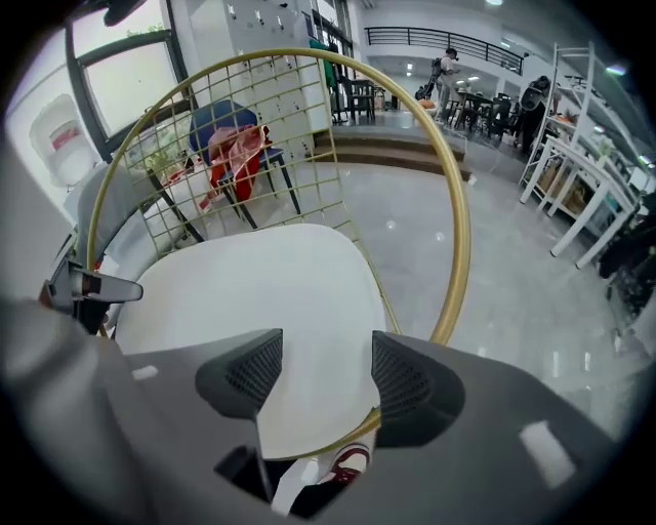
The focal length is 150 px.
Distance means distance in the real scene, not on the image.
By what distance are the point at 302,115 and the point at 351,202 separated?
1.27 meters

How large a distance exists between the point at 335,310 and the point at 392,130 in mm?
2402

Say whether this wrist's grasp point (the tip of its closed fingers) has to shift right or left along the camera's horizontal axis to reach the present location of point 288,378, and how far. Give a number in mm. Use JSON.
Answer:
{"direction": "left", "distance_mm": 29}

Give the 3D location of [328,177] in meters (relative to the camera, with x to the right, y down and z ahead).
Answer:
(-0.006, -0.729, 1.310)

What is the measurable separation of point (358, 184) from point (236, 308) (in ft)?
4.14

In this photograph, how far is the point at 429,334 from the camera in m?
0.48

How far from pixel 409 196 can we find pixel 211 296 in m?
1.22

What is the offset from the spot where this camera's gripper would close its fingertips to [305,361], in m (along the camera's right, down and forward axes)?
(-0.013, 0.038, 0.015)

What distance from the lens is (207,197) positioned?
939mm

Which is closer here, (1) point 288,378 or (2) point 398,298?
(1) point 288,378

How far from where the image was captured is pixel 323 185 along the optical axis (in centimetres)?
123.2

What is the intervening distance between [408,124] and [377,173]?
165.6 cm

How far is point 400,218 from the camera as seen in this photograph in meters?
0.87

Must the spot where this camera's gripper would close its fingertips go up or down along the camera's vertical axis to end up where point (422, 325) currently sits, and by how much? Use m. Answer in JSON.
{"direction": "down", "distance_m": 0.203}

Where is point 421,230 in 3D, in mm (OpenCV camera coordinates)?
(527, -161, 799)

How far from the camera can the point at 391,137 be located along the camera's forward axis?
4.723 ft

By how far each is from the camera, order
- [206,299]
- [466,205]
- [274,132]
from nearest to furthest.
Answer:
[466,205] < [206,299] < [274,132]

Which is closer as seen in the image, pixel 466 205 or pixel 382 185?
pixel 466 205

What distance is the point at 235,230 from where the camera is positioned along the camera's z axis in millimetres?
1018

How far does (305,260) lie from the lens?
0.19m

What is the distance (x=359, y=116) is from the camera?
2.29m

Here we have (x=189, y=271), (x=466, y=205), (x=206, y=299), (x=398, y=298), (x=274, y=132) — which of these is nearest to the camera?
(x=466, y=205)

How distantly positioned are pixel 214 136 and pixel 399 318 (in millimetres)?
1270

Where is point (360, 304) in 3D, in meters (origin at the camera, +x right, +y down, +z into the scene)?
(0.030, 0.044, 0.144)

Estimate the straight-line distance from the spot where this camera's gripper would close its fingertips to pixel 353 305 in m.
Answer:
0.05

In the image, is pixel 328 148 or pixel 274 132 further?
pixel 328 148

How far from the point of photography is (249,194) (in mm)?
706
